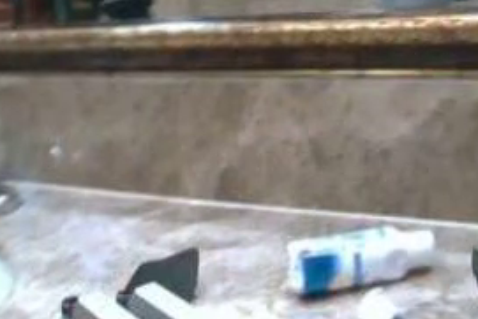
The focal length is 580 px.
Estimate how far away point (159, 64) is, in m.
0.735
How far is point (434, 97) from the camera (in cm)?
62.1
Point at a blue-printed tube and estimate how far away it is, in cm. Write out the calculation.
Location: (353, 258)
Opposite edges: (288, 271), (434, 247)
Size in pixels = √((434 - 288)² + (271 - 247)²) = 148 px
True size ≈ 14.2 cm
Depth = focal length · true size / size in pixels = 580 · 14.2 / 148 = 55.6 cm
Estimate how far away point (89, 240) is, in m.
0.686
